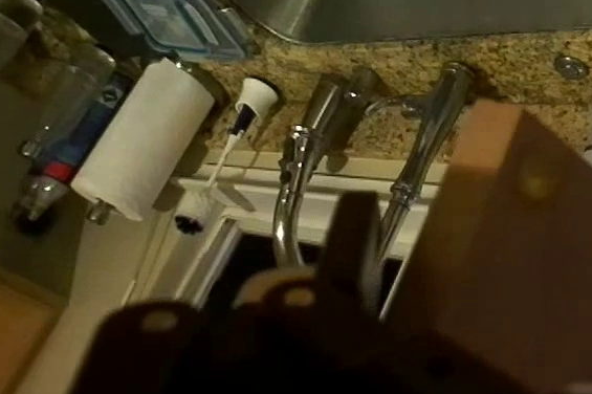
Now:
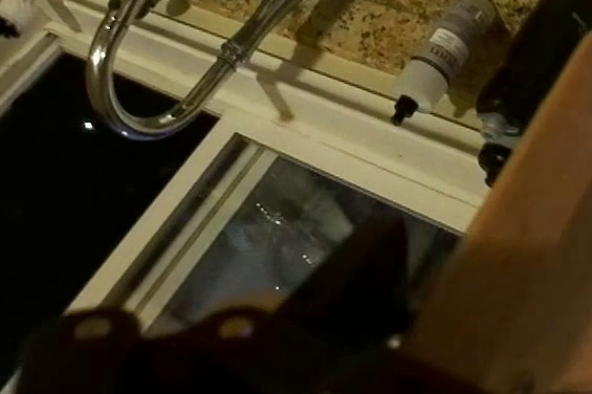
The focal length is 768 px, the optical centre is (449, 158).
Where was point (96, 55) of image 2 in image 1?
[280, 229]
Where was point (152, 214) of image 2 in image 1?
hidden
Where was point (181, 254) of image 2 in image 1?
out of view
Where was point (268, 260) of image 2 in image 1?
out of view
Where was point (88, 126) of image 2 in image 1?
hidden
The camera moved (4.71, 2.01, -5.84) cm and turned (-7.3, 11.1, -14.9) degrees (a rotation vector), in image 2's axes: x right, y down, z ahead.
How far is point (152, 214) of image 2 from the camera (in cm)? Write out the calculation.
In image 1: hidden, so can't triangulate
Estimated depth ≈ 118.5 cm
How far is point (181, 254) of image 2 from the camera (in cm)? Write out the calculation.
In image 1: out of view, so can't triangulate
Estimated depth ≈ 119.9 cm
